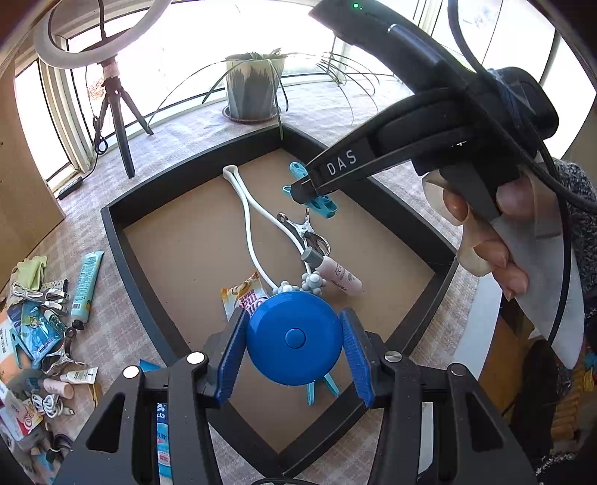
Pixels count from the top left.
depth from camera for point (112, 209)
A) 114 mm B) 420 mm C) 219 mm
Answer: C)
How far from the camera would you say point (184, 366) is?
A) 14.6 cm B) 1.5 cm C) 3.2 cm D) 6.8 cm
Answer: D)
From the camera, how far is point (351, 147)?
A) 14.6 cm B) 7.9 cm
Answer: B)
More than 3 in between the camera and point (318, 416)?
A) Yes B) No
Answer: A)
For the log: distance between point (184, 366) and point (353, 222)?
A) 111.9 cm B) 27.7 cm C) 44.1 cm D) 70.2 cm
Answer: B)
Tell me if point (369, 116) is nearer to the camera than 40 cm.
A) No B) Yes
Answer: A)
